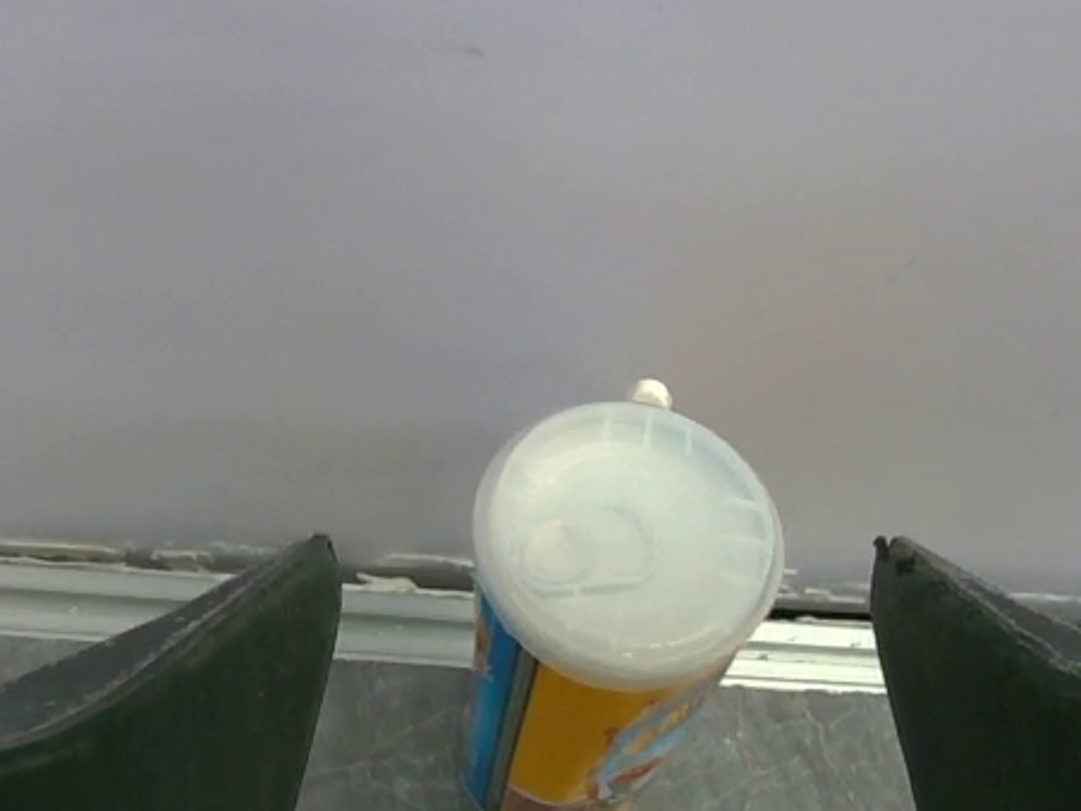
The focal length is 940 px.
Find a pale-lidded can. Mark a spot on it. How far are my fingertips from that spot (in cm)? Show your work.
Where the fingertips would meet: at (600, 568), depth ≈ 14.9 cm
Pale-lidded can: at (625, 529), depth ≈ 19.5 cm
Forward = object depth - fingertip depth = 19.5 - 14.9 = 4.6 cm
Right of the fingertips ≈ 0.5 cm
Down from the fingertips ≈ -0.3 cm
Straight-line distance = √(forward² + right² + down²) = √(4.6² + 0.5² + (-0.3)²) = 4.6 cm
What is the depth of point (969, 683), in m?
0.11
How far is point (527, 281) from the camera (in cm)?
25.8
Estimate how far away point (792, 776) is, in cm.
31.9
